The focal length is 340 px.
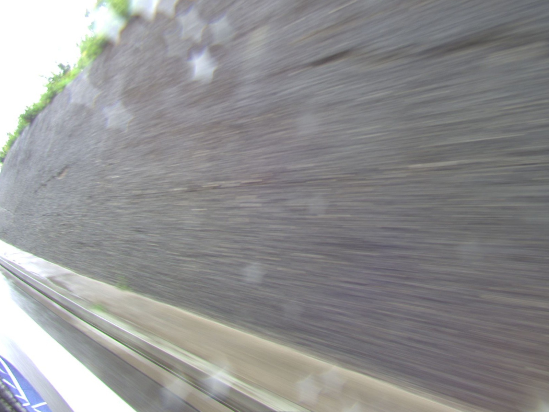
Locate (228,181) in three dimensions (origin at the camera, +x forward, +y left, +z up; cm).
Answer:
(456, 61, 32)

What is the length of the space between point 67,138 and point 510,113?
41.2ft

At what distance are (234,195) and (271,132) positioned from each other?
940mm

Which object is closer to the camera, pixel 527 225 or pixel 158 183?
pixel 527 225

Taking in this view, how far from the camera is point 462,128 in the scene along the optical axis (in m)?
2.63

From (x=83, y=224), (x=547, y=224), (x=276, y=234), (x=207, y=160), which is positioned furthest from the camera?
(x=83, y=224)

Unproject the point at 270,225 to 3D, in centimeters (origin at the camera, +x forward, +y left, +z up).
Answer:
(381, 4, -21)

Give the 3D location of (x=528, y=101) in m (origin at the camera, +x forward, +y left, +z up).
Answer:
(2.38, -1.79, 0.72)

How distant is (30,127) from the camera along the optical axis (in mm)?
20000

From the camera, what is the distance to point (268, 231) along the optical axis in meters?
3.84

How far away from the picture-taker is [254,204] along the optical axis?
13.5 feet

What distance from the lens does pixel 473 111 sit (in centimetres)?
264

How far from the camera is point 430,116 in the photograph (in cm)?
289

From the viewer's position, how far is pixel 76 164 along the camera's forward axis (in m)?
9.48

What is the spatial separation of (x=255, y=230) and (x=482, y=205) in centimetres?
234

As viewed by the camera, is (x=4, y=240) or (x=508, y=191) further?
(x=4, y=240)

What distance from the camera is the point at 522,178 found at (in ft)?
7.51

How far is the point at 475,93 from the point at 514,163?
627 mm

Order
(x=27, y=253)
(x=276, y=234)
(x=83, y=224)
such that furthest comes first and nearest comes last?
(x=27, y=253) → (x=83, y=224) → (x=276, y=234)

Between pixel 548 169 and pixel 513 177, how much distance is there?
0.20 meters

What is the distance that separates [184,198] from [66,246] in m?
4.99

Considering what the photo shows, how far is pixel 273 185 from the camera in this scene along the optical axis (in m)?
3.97

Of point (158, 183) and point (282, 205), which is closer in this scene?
point (282, 205)
